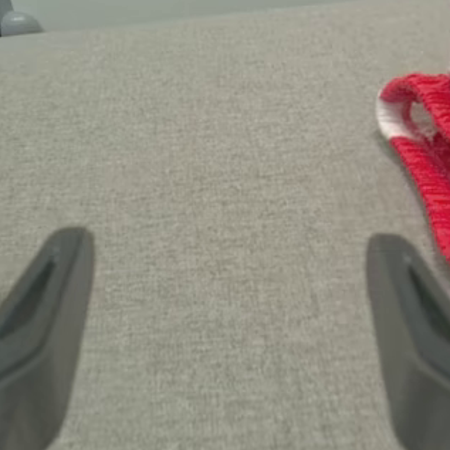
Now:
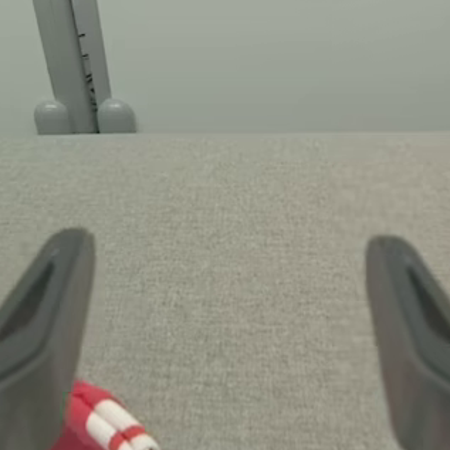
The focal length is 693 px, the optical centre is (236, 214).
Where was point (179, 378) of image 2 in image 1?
hidden
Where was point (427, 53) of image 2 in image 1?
out of view
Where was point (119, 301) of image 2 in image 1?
out of view
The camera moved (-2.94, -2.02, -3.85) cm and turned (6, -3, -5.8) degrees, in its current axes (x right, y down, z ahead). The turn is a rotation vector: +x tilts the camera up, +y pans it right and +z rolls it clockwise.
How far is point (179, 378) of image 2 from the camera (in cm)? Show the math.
Match in image 1: hidden, so can't triangulate
Depth ~ 25.7 cm
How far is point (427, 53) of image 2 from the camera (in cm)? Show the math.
Match in image 1: out of view, so can't triangulate
Depth ~ 67.7 cm
